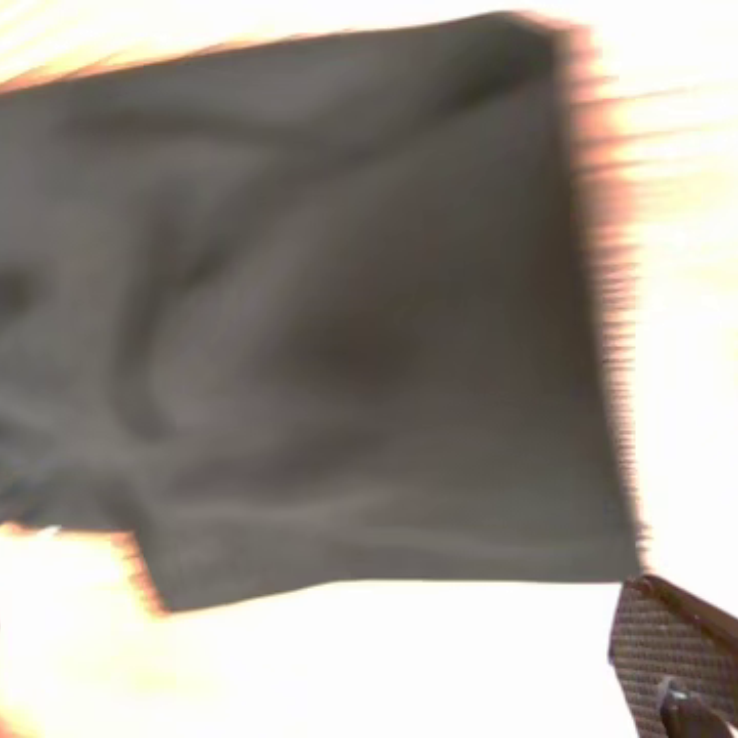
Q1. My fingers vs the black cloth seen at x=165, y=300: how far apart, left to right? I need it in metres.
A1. Maybe 0.051 m to the left.

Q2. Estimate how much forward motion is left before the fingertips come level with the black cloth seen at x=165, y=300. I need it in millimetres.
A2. 158 mm forward.

